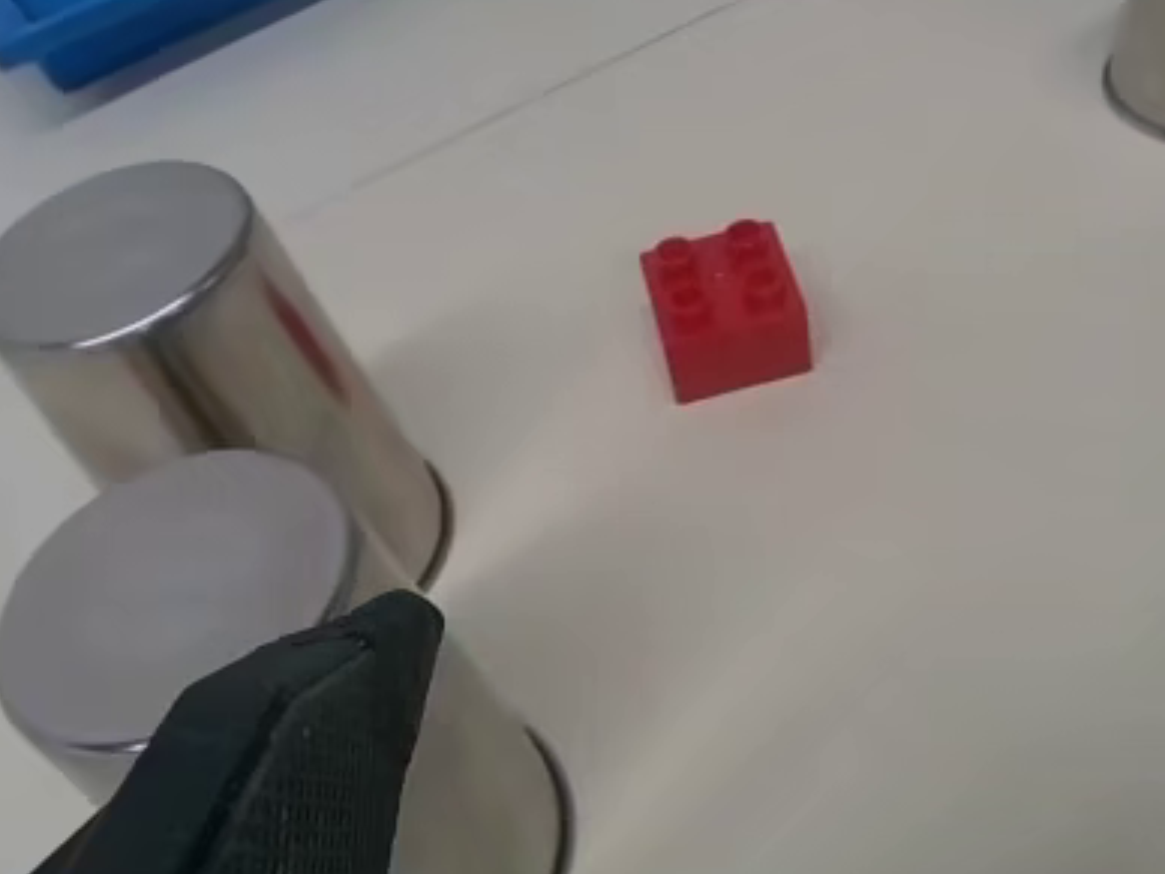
<question>Let's figure out how wide the block is. Report lengths in centimetres.</question>
<answer>about 3.0 cm</answer>
<question>In this picture, how far from the camera is the block in centimetres?</question>
<answer>about 23.8 cm</answer>
